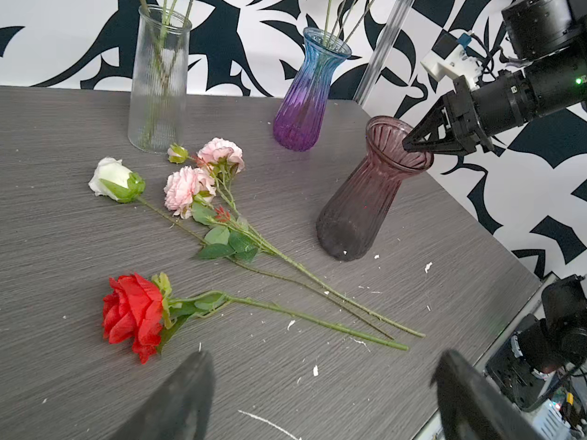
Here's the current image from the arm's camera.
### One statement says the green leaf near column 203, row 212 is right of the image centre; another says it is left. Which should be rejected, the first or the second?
the first

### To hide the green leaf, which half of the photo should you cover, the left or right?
left

